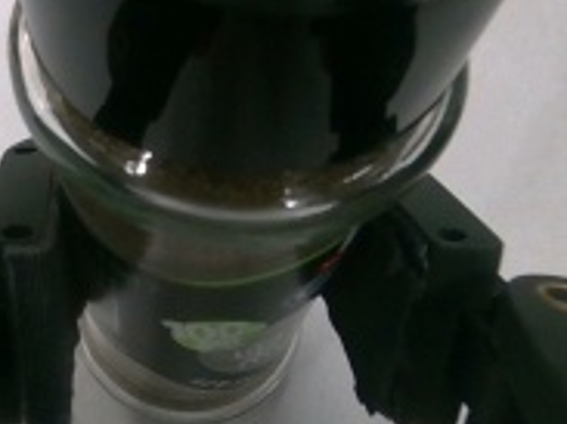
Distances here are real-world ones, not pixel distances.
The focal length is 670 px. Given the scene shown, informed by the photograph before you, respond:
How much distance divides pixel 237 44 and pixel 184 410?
0.079m

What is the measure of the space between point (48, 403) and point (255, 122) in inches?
1.51

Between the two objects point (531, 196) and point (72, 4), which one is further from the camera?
point (531, 196)

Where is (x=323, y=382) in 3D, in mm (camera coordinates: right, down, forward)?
(7, 32, 129)

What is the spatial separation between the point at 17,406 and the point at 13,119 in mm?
100

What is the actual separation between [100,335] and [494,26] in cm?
13.8

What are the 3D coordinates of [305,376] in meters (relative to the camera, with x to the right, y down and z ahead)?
(0.004, 0.031, 0.129)

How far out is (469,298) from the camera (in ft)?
0.214

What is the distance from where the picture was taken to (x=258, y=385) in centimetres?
10.3

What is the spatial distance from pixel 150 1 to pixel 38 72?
0.71 inches

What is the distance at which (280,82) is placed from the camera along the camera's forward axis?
0.039 metres

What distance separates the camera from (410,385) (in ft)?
0.220

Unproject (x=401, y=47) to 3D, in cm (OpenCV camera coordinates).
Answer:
(0.6, -0.9, 4.0)

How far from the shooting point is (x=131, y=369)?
9.1 centimetres

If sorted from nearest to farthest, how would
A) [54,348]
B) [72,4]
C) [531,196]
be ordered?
[72,4], [54,348], [531,196]

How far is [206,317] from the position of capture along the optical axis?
2.73 inches

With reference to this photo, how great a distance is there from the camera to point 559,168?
165mm

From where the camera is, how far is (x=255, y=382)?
101 mm

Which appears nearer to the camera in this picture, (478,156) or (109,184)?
(109,184)

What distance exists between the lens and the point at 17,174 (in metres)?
0.072

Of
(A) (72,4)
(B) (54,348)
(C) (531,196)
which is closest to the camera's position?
(A) (72,4)

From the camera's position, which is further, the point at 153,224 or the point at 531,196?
the point at 531,196
